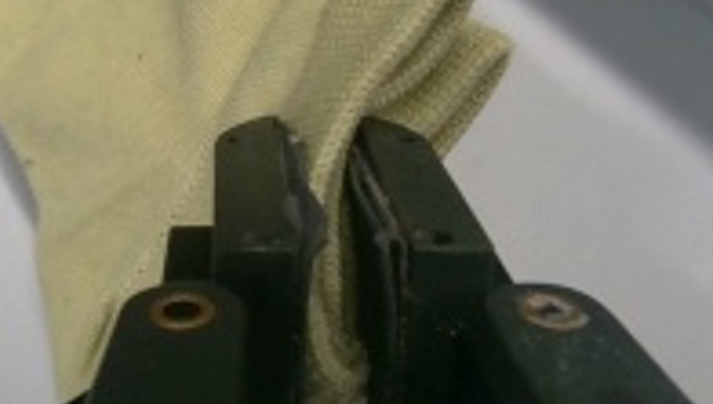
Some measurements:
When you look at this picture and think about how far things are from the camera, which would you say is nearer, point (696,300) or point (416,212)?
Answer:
Point (416,212).
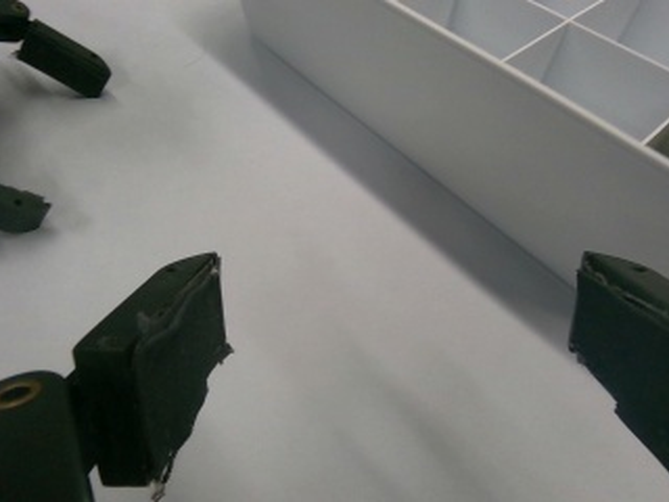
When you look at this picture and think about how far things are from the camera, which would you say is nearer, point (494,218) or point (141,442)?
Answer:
Point (141,442).
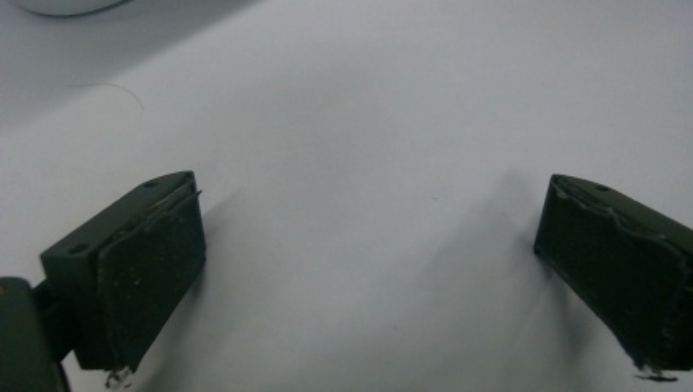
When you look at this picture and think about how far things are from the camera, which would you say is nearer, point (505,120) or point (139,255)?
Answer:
Point (139,255).
